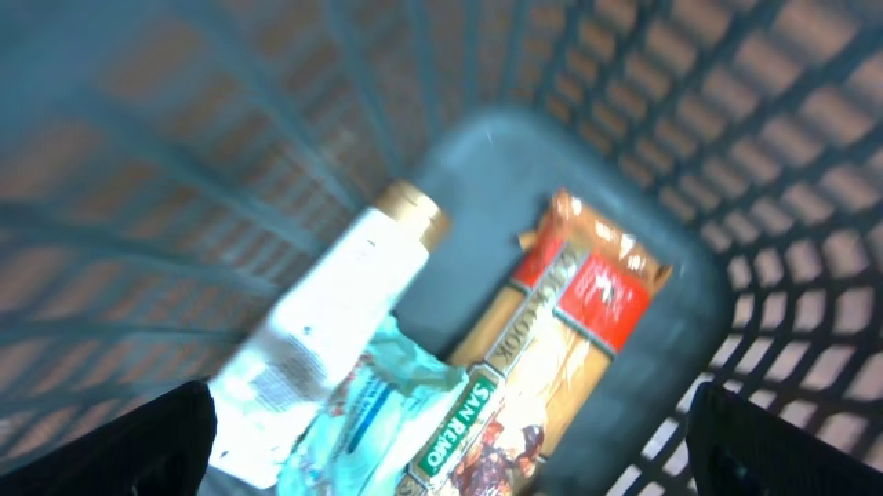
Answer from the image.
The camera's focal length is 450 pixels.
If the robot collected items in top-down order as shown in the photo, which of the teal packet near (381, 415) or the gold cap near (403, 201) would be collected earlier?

the gold cap

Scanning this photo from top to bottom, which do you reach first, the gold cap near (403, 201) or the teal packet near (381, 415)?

the gold cap

